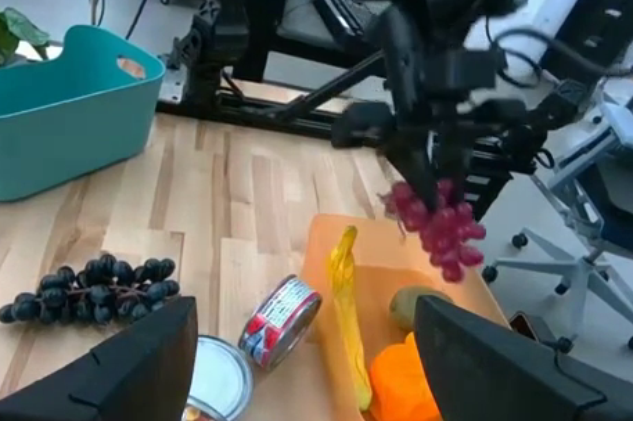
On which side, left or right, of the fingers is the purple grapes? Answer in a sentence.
With respect to the fingers, the purple grapes are located on the right.
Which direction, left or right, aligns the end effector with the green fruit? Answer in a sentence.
The green fruit is positioned to the gripper's right.
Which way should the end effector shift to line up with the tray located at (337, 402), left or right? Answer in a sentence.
The side of the gripper that the tray is on is the right.
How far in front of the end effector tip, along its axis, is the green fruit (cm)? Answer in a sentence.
Moving straight along its axis, the tool tip reaches the level of the green fruit after 33.6 centimetres.
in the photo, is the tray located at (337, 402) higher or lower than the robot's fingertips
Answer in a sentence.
In the photo, the tray located at (337, 402) appears lower than the robot's fingertips.
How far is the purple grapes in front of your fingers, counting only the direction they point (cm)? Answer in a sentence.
Depth-wise, along the approach, the purple grapes lie in front of the fingers by 29.3 centimetres.
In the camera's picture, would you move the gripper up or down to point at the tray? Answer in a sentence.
To point right at the tray, the image-frame shift for the gripper is down.
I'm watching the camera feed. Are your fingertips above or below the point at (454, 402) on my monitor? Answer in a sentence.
The fingertips appear above the point at (454, 402) in the frame.
